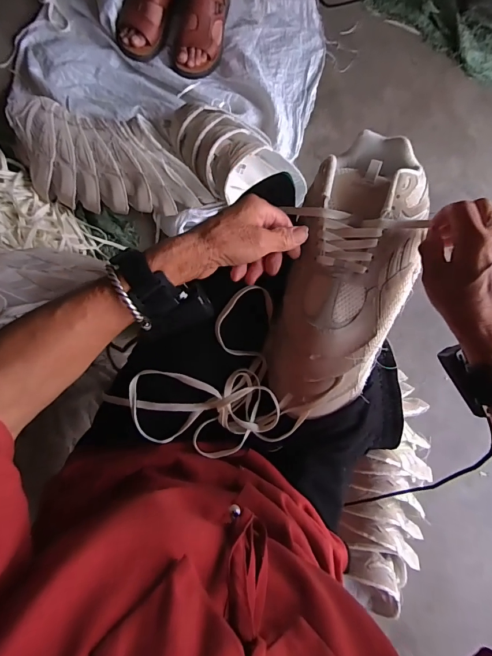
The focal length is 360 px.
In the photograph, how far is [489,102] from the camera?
1.121 m

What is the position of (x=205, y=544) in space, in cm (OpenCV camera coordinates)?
(-2.9, 15.3, 25.2)

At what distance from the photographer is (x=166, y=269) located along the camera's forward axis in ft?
0.948

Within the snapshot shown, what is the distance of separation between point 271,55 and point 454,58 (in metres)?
0.600

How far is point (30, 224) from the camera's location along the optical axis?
84.7 cm

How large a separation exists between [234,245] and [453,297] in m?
0.212

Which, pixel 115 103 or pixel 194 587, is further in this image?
pixel 115 103

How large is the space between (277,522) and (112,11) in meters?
1.338

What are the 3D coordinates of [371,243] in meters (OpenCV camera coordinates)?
(0.127, -0.085, 0.362)

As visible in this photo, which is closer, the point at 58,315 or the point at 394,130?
the point at 58,315

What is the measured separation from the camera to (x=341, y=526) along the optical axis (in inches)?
32.41

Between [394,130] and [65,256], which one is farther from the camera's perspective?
[394,130]

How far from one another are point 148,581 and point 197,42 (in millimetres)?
1242

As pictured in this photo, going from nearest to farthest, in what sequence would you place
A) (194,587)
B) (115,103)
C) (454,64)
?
(194,587) → (115,103) → (454,64)

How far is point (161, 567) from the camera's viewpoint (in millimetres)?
224

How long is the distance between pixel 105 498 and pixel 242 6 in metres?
1.358

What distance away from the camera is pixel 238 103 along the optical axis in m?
1.001

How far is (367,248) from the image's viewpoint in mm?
363

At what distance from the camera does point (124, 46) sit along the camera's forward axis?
1.024 meters

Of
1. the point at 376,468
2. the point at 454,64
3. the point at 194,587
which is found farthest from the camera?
the point at 454,64

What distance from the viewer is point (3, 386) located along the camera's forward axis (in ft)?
0.821

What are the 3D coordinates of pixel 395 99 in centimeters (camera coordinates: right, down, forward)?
(46.4, -70.9, 110.8)

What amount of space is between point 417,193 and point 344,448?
0.983ft
